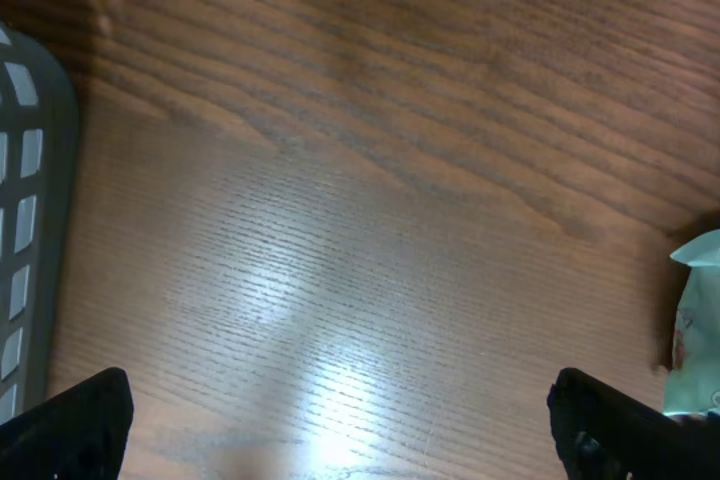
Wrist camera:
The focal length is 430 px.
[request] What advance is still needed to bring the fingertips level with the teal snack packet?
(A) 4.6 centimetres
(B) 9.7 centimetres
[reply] (B) 9.7 centimetres
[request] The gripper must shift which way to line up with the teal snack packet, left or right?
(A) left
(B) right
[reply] (B) right
